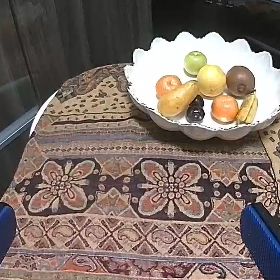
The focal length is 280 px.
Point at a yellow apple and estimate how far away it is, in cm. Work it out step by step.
Position in the image: (210, 80)
Edges: (211, 64), (211, 98)
Size in the image = 98 − 64 = 34 px
True size ≈ 5.9 cm
Depth = focal length × true size ÷ size in the image = 280 × 5.9 ÷ 34 = 48.6 cm
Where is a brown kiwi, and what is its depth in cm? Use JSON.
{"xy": [239, 80], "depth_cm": 45.6}
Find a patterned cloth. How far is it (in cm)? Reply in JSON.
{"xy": [155, 271], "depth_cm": 28.0}
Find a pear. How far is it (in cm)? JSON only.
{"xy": [176, 100], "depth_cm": 42.3}
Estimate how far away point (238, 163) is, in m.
0.387
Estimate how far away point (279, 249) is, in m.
0.075
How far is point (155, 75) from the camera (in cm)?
51.7
